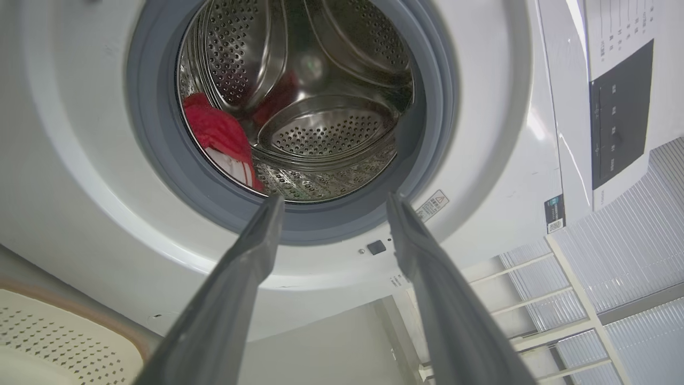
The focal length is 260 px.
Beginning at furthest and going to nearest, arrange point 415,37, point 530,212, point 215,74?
point 215,74, point 530,212, point 415,37

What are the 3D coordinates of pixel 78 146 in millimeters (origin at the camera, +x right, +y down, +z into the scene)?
(-292, -44, 282)

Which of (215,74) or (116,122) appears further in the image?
(215,74)

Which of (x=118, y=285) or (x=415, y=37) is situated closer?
(x=415, y=37)

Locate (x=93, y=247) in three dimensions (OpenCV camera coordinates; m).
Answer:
(-0.339, 0.086, 0.349)

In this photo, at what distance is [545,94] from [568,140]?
70mm

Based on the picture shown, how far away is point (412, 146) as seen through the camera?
32.8 centimetres

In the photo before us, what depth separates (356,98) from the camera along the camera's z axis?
0.653 metres

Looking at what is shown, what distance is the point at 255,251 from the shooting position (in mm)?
84

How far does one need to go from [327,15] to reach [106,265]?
601 millimetres

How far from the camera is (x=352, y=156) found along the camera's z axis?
0.740 metres

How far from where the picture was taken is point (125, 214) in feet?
1.087

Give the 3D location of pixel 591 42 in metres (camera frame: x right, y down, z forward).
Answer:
(0.237, -0.135, 0.234)

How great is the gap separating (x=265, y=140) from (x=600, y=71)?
0.657 meters

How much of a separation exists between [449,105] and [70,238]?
1.660 feet

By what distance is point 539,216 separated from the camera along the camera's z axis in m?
0.341

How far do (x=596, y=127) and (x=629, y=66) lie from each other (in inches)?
2.59

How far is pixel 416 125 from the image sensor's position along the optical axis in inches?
12.39

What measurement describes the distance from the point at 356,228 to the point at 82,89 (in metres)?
0.341

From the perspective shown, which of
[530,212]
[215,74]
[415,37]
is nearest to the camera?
[415,37]

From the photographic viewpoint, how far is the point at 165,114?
29.9cm

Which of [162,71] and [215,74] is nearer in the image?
[162,71]

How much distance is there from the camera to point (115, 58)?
0.789ft
